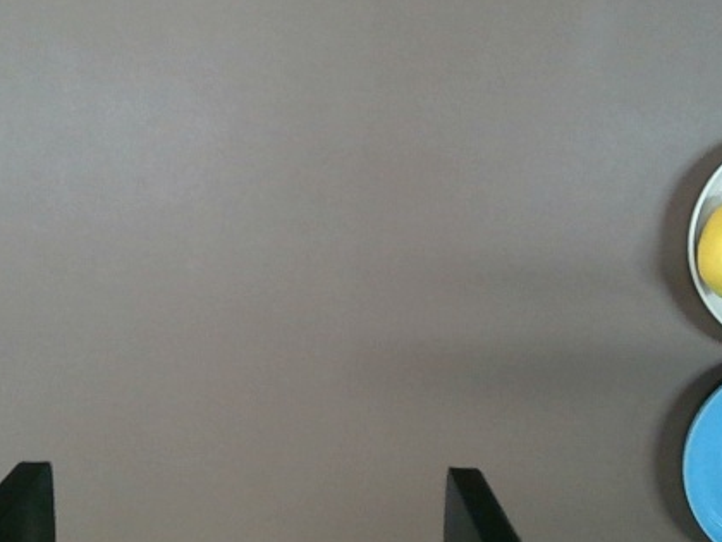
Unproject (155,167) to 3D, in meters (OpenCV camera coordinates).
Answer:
(-0.185, -0.093, 0.584)

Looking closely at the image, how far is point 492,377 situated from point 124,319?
0.34 metres

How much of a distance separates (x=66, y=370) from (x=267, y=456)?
8.05 inches

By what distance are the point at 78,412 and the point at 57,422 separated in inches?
0.89

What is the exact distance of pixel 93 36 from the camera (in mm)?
567

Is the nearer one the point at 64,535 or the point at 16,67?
the point at 16,67

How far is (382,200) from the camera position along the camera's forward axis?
1.973ft

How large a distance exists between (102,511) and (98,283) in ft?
0.72

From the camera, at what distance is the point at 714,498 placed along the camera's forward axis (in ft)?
2.11

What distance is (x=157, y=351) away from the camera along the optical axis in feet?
1.98

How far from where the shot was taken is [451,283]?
24.18 inches

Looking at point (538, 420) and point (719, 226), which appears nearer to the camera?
point (719, 226)

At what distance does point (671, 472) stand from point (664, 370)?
0.10 meters

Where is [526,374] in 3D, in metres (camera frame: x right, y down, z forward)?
(0.150, 0.094, 0.629)

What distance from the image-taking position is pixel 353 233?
1.979 ft

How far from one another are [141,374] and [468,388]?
0.989 ft

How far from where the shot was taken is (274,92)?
58.4 centimetres

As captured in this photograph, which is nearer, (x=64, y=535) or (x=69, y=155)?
(x=69, y=155)

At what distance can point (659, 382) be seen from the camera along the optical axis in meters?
0.64

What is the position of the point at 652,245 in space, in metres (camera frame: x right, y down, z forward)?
(0.259, -0.024, 0.622)

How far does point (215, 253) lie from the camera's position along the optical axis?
597 mm
